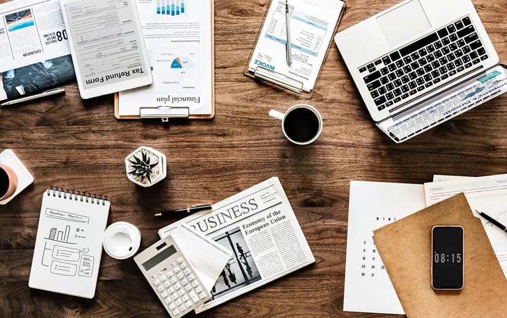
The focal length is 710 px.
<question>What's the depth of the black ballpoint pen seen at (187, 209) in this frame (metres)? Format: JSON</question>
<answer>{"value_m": 1.60}</answer>
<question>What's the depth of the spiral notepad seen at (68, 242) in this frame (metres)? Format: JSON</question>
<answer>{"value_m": 1.62}</answer>
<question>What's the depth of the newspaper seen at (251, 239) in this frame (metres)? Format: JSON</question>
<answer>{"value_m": 1.61}</answer>
